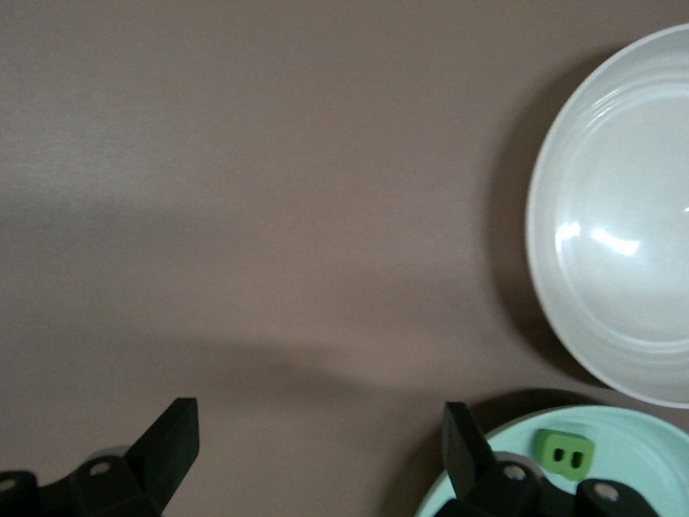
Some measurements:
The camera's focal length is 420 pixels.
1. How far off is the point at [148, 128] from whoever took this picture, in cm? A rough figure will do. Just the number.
21
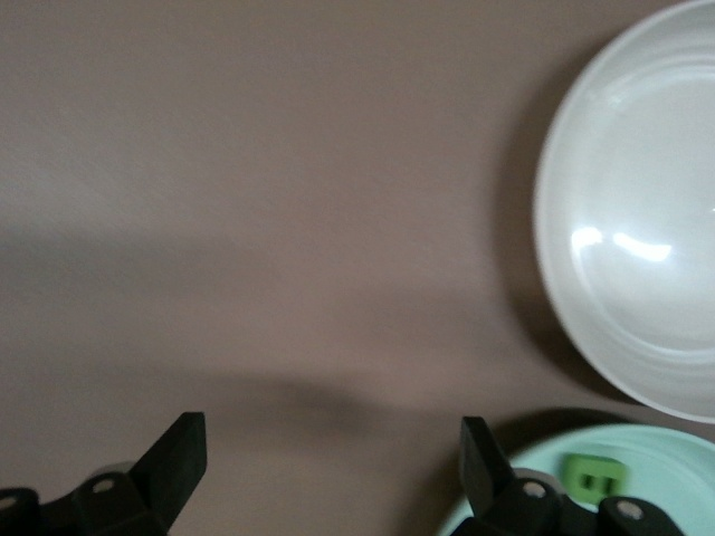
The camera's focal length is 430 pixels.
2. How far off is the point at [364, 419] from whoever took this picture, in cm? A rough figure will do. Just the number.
22
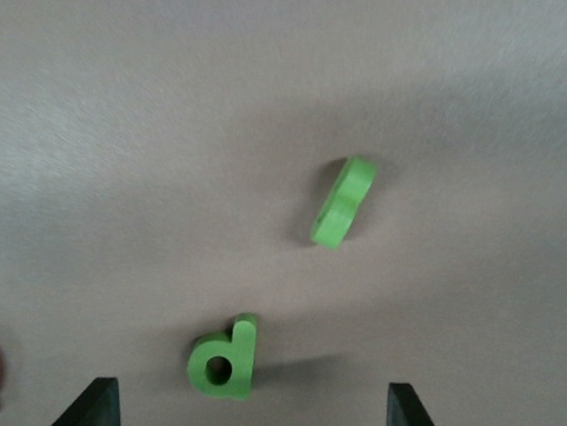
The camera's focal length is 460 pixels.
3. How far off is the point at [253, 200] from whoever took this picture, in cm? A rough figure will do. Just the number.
17
